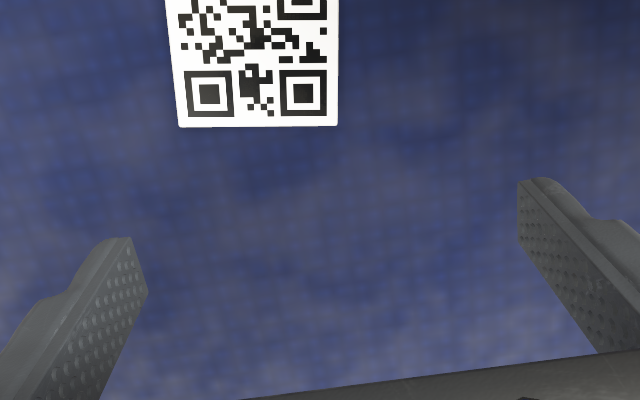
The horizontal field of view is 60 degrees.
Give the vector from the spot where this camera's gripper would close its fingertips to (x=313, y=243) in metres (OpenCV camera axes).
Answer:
(-0.005, 0.012, 0.128)

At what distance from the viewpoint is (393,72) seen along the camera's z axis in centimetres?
25.7

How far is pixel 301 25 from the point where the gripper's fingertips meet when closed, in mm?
120

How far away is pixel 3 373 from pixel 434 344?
25.1 centimetres

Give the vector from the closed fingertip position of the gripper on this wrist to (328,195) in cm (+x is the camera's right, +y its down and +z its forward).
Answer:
(0.3, -1.4, 11.7)

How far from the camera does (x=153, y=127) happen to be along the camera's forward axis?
0.868ft

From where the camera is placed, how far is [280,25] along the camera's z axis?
9.61 inches

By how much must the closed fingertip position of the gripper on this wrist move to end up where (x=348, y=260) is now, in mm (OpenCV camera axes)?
(13, 21, 133)

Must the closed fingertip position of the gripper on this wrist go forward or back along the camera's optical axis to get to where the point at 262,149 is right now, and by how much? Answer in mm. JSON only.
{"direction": "forward", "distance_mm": 107}

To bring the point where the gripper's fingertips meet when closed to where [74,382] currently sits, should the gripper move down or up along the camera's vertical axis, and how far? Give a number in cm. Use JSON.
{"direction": "down", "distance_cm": 2.7}

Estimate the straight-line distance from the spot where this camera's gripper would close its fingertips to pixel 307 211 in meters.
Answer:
0.121

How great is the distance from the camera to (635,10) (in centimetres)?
24.8

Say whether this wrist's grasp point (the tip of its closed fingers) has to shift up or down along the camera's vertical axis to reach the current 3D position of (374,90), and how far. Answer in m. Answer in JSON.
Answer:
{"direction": "up", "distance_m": 0.062}

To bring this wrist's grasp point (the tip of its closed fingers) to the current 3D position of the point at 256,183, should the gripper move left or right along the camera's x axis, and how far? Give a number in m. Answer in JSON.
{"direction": "left", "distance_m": 0.033}

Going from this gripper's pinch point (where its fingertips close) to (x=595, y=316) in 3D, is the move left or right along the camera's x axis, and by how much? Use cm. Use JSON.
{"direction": "right", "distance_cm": 5.6}

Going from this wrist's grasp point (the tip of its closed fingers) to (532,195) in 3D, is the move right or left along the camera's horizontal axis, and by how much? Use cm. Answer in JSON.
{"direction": "right", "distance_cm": 5.4}

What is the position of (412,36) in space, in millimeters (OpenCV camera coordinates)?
(41, -73, 250)

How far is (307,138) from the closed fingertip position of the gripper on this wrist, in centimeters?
11.3

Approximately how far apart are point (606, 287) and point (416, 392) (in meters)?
0.059

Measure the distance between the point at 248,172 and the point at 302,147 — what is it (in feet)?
0.097
